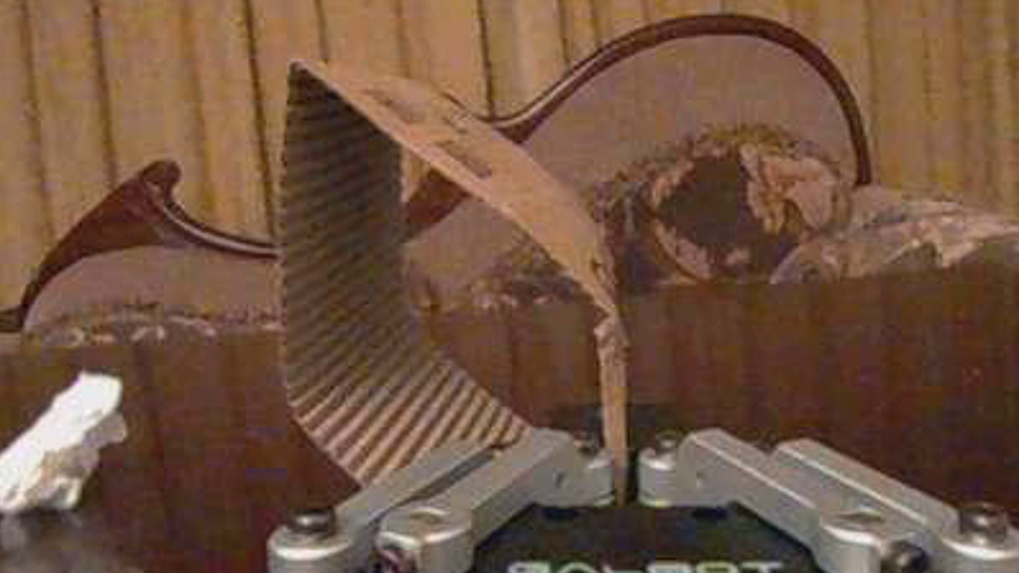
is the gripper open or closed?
nearly closed
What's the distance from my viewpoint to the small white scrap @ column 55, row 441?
44.2 centimetres or so.
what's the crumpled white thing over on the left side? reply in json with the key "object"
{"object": "crumpled white scrap, maybe paper or tissue"}
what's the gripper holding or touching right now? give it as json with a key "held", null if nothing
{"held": "bent piece of corrugated cardboard"}
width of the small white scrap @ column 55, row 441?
It measures about 3.6 centimetres.
